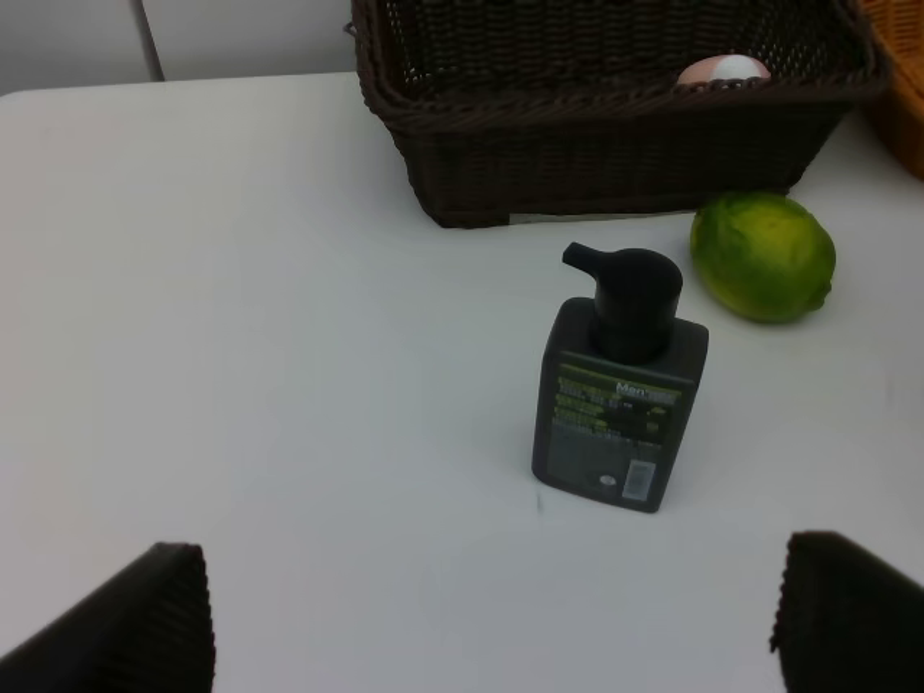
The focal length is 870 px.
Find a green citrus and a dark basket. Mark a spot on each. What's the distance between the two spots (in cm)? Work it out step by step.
Green citrus: at (765, 259), depth ~ 46.0 cm
Dark basket: at (521, 107), depth ~ 45.7 cm
Difference in the image plane ~ 15.0 cm
Depth difference = 46.0 - 45.7 = 0.3 cm
Total distance = sqrt(difference in the image plane**2 + depth difference**2) = sqrt(15.0**2 + 0.3**2) = 15.0 cm
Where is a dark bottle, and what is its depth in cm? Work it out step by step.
Position in the image: (624, 364)
Edges: (543, 360), (696, 390)
Span in pixels = sqrt((696 - 543)**2 + (390 - 360)**2) = 156 px
Actual span ~ 6.1 cm
Depth = focal length * actual span / span in pixels = 870 * 6.1 / 156 = 34.0 cm
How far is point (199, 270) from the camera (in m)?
0.512
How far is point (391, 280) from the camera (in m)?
0.510
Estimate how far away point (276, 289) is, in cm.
50.4
